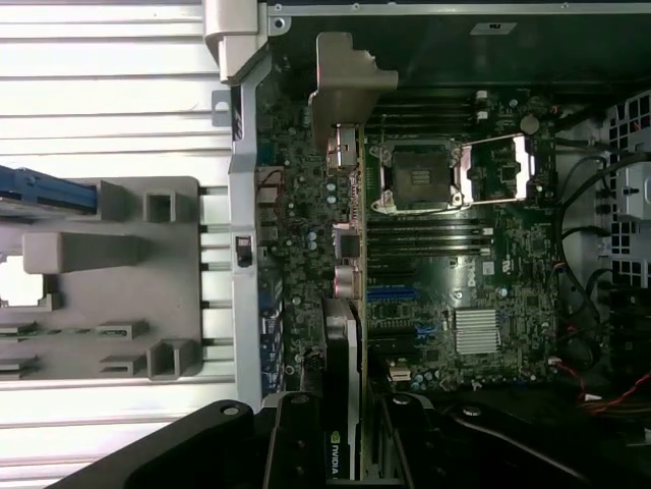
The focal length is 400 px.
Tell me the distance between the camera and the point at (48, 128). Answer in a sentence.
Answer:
In camera coordinates, the point at (48, 128) has a depth of 416 mm.
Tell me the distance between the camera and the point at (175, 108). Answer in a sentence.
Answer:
In camera coordinates, the point at (175, 108) has a depth of 418 mm.
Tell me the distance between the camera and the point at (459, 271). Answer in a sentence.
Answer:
In camera coordinates, the point at (459, 271) has a depth of 409 mm.
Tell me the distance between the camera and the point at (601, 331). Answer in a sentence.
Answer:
In camera coordinates, the point at (601, 331) has a depth of 382 mm.
